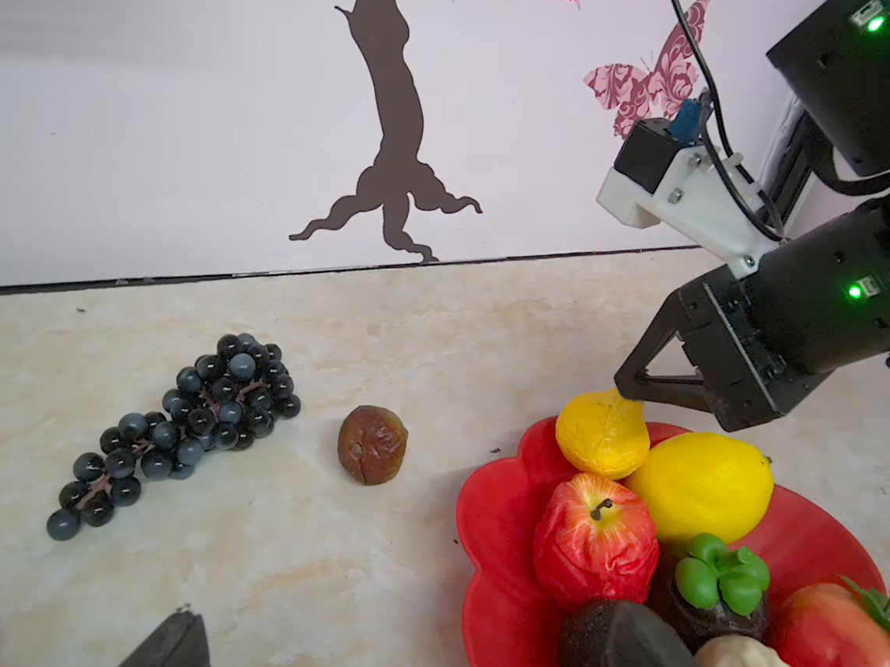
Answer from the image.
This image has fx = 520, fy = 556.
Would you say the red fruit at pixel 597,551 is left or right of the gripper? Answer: right
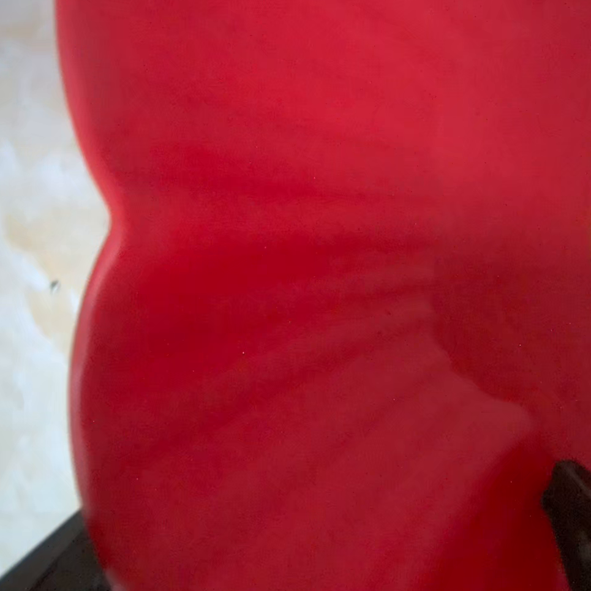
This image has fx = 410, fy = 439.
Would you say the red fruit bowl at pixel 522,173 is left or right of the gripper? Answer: right
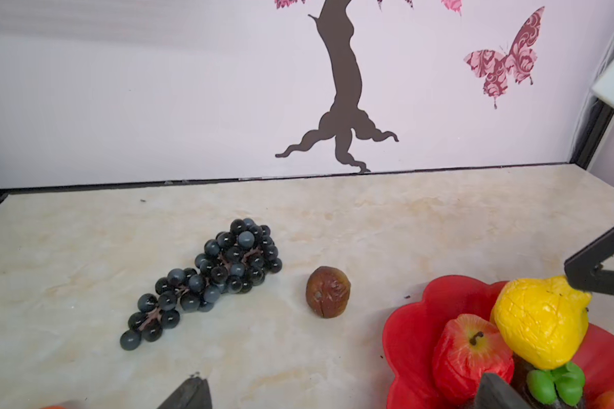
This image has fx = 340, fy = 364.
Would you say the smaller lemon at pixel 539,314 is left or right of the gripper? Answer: right
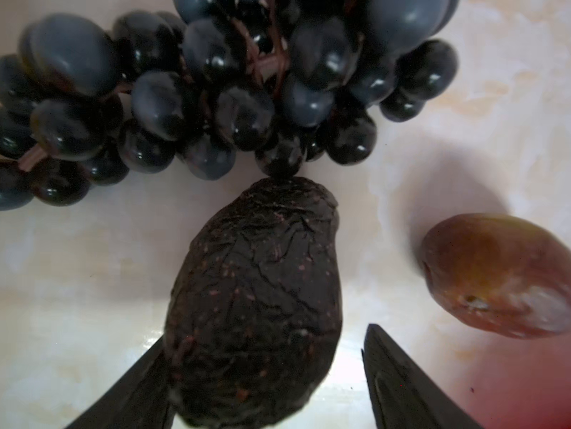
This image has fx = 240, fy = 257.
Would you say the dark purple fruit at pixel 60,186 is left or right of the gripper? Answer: left
